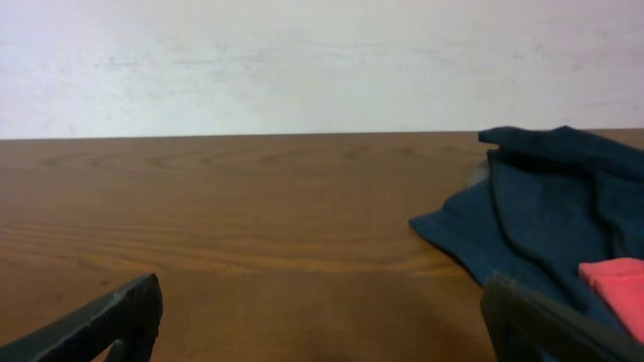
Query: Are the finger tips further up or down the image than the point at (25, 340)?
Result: The finger tips are further up in the image.
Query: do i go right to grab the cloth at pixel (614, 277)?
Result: yes
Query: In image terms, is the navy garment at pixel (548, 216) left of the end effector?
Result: no
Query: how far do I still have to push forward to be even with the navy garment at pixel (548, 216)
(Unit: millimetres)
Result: Roughly 214mm ahead of the tips.
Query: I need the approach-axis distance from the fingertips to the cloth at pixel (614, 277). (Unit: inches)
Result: Estimated 5.2in.
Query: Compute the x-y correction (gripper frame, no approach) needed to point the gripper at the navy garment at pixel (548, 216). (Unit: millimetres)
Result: Go 233mm right and 100mm down.
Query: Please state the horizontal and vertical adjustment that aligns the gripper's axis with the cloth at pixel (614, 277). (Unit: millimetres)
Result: Move the gripper 235mm right and 107mm down.
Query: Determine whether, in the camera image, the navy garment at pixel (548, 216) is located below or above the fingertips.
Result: In the camera image, the navy garment at pixel (548, 216) is above the fingertips.
